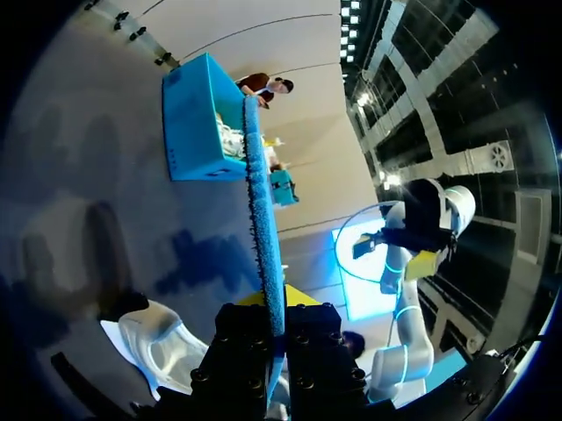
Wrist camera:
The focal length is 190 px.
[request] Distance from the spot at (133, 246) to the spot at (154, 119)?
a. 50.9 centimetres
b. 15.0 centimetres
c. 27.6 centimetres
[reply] c
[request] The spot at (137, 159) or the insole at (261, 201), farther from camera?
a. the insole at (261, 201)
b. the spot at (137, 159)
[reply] b
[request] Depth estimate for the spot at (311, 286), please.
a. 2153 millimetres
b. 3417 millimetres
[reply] a
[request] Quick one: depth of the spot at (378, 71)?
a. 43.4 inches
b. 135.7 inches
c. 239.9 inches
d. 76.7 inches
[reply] b
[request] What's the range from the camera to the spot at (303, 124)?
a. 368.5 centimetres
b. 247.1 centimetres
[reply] b
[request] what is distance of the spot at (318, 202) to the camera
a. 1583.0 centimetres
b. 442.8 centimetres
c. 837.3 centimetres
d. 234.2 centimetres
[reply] d
